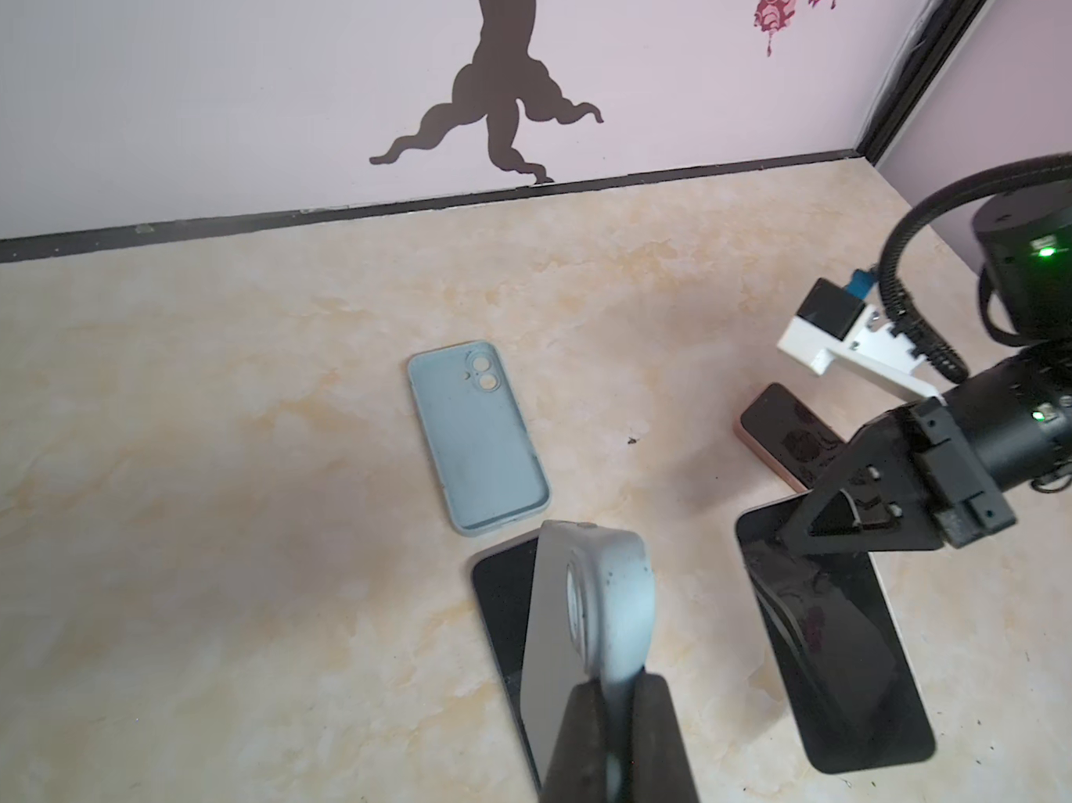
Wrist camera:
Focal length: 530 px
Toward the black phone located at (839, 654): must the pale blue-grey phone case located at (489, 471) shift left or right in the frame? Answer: Right.
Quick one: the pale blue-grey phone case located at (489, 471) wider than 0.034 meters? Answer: Yep.
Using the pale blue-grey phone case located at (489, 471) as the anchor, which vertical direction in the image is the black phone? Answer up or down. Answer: Down.
